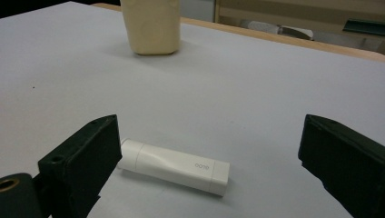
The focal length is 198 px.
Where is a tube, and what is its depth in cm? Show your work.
Position in the image: (175, 166)
Opposite edges: (169, 181), (177, 151)
Size in the image = √((177 - 169)² + (181 - 151)²) = 31 px
True size ≈ 2.3 cm
Depth = focal length × true size / size in the image = 198 × 2.3 / 31 = 14.7 cm
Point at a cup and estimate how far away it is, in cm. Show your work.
Position in the image: (152, 27)
Opposite edges: (125, 27), (179, 27)
Size in the image = 179 - 125 = 54 px
True size ≈ 7.9 cm
Depth = focal length × true size / size in the image = 198 × 7.9 / 54 = 29.0 cm
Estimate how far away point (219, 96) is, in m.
0.241
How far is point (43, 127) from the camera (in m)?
0.206
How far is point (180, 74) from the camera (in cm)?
27.9
